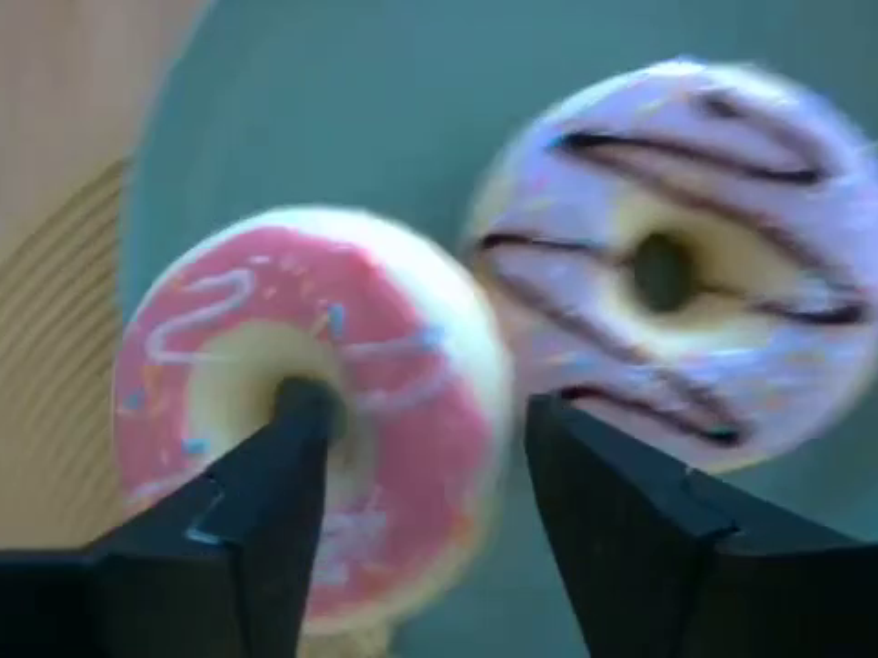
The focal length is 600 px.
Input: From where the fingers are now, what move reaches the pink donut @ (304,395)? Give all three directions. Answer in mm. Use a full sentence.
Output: Expressed in the hand's own frame, the displacement to the pink donut @ (304,395) is 25 mm left, 8 mm up and 1 mm back.
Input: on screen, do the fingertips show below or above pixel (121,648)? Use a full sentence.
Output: The fingertips appear above pixel (121,648) in the frame.
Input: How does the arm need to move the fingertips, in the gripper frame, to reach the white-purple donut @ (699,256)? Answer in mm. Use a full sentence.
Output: The fingertips will meet the white-purple donut @ (699,256) after a gripper-frame move of 53 mm right, 27 mm up and 21 mm forward.
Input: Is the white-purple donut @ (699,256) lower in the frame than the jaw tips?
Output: No.
